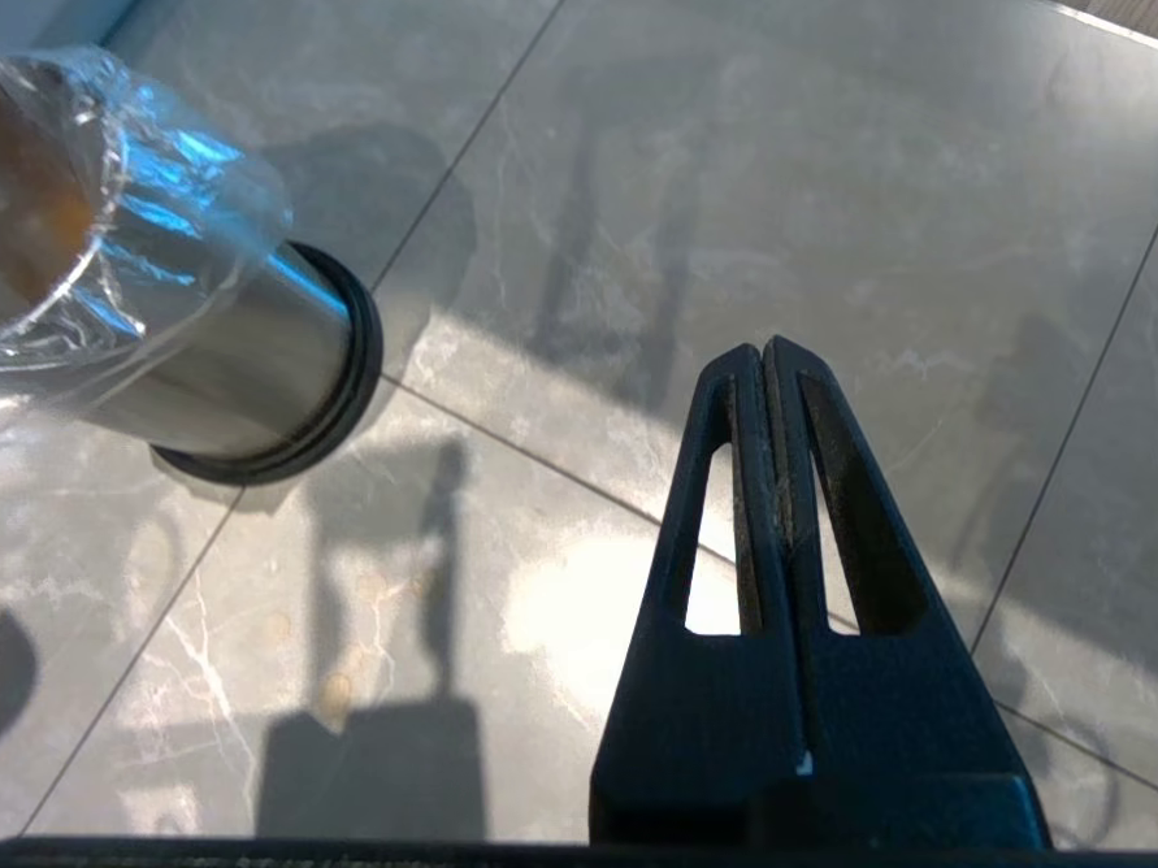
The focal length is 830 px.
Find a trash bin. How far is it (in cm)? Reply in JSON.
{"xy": [95, 291], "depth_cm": 44.8}
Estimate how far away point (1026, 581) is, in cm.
63.1
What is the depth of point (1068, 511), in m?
0.641
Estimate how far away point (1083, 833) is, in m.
0.559
